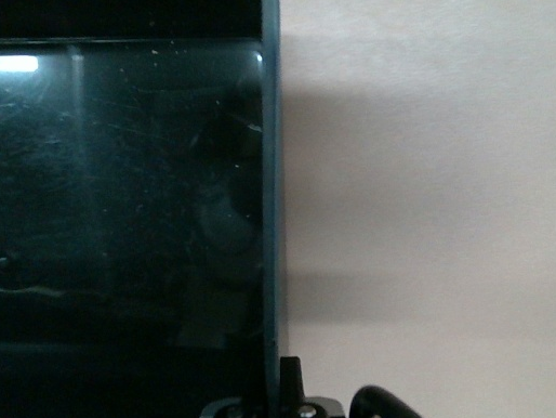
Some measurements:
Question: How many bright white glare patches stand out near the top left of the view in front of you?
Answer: There is one bright white glare patch.

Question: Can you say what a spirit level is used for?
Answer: A spirit level is used to check whether a surface is perfectly horizontal or vertical.

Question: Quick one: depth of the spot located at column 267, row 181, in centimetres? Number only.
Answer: 10

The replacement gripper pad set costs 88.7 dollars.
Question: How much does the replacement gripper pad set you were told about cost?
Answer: The replacement gripper pad set costs 88.7 dollars.

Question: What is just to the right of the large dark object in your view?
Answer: a plain pale surface

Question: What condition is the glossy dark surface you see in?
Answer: scratched and speckled

